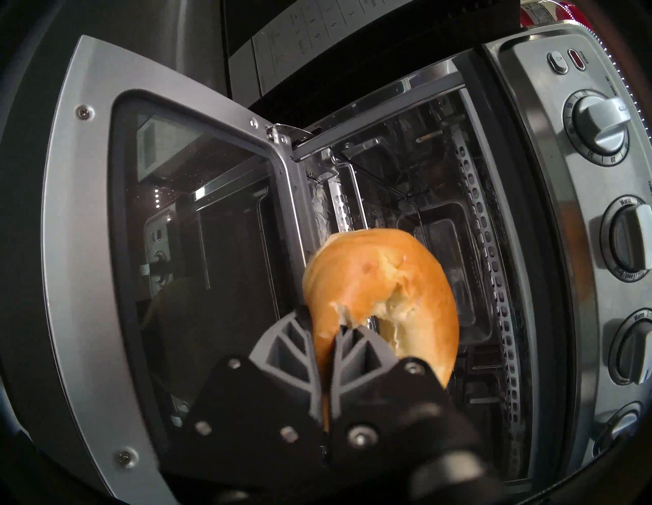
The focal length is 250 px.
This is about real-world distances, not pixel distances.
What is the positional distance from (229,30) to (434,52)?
9.61 inches

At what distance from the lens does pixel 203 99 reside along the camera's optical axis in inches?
5.91

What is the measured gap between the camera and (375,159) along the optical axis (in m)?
0.26

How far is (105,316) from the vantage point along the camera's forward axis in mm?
83

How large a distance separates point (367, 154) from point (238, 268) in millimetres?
170

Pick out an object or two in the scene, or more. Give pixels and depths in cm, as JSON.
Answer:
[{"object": "bagel", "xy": [380, 284], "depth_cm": 10.7}]

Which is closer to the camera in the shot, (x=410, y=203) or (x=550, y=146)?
(x=550, y=146)

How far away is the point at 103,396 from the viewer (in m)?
0.07

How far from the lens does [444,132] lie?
0.749 feet

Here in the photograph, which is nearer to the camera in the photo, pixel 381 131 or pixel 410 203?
pixel 381 131

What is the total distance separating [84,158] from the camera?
0.09 metres

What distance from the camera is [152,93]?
118mm

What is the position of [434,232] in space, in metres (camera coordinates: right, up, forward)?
(0.213, 0.028, 0.460)

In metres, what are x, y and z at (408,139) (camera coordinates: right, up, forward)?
(0.084, 0.106, 0.237)

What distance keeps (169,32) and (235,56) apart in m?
0.08

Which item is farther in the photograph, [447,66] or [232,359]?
[447,66]

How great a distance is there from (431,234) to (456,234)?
4.4 cm

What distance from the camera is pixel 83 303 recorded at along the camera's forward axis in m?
0.08
